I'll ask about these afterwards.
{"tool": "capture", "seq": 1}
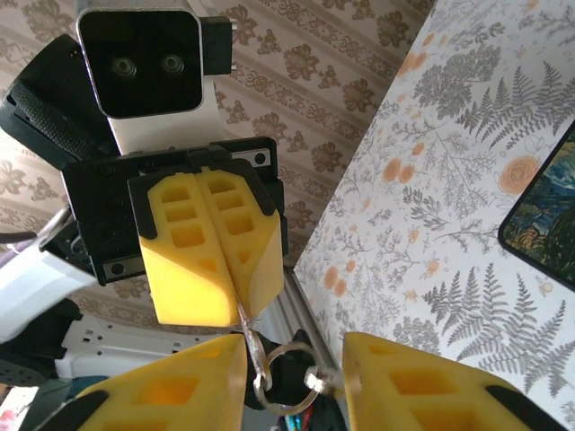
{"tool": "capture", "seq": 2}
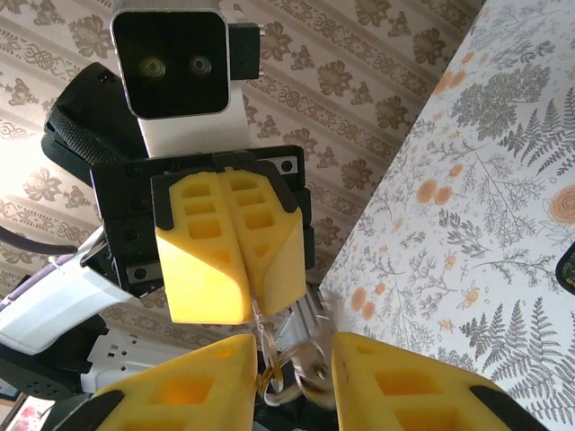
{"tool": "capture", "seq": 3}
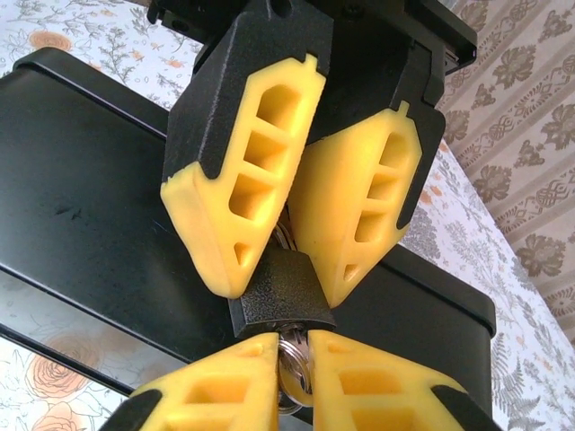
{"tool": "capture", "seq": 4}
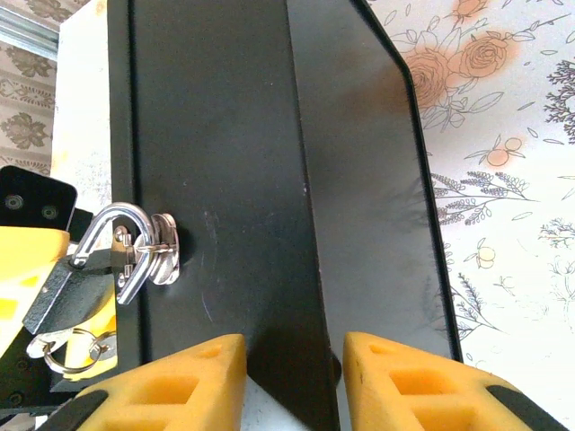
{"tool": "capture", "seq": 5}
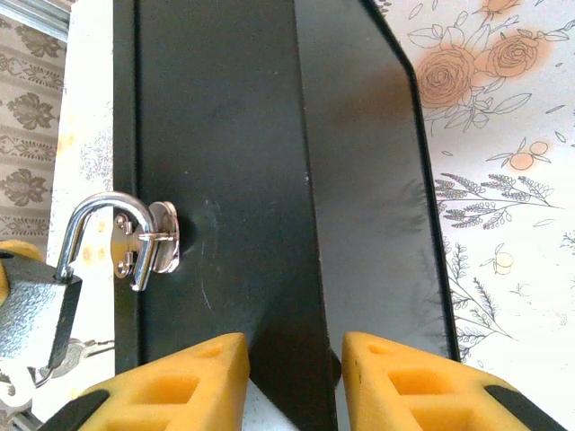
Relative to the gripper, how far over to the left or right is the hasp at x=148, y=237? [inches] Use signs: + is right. -1.7
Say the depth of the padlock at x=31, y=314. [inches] 4.0
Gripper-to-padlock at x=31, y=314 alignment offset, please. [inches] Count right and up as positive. [-3.0, +0.1]
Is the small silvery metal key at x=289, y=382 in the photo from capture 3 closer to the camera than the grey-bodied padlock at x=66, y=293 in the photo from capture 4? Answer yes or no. yes
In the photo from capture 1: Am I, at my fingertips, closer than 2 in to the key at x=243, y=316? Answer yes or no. yes
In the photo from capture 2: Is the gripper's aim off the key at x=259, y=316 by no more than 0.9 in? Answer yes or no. yes
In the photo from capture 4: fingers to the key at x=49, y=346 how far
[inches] 5.3
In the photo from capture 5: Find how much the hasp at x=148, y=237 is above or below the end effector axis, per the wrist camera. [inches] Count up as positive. +0.8
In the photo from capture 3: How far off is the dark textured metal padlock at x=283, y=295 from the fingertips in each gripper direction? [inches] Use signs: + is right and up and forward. [-0.1, +0.4, +0.4]
